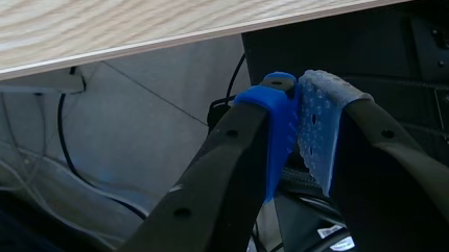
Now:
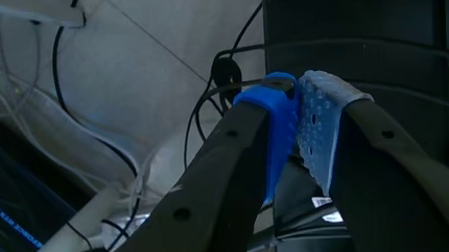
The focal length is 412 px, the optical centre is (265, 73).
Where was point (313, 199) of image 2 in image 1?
[319, 231]
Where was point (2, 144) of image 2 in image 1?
[18, 216]
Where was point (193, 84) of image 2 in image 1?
[196, 131]
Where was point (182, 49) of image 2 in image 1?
[181, 99]
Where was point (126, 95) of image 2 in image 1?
[133, 151]
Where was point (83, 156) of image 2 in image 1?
[98, 217]
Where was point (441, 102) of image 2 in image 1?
[425, 121]
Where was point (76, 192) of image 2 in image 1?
out of view
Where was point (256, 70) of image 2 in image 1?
hidden
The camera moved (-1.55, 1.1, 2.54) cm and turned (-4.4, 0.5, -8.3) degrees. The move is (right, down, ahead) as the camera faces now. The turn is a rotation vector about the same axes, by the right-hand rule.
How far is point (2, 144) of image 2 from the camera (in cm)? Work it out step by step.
In image 1: (18, 216)
Lens distortion: small
With the camera's turn undone = (18, 216) rotated by (4.4, -0.5, 8.3) degrees = (3, 146)
Disparity in y = 146 - 144 = 2 px, too small to triangulate
Estimated depth ~ 76.6 cm
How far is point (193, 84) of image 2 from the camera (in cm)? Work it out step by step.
In image 1: (196, 131)
Lens distortion: small
With the camera's turn undone = (196, 131) rotated by (4.4, -0.5, 8.3) degrees = (187, 88)
Disparity in x = 187 - 193 = -6 px, too small to triangulate
Estimated depth ~ 85.6 cm
